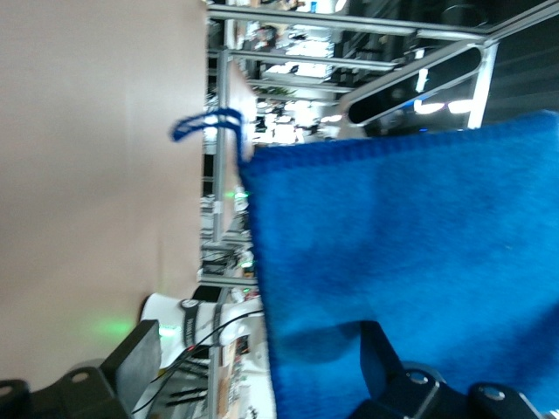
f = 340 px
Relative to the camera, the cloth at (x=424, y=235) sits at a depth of 13.9 cm.
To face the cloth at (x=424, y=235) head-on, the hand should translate 6.9 cm to the right and 5.5 cm up.
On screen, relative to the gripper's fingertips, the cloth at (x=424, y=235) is higher.
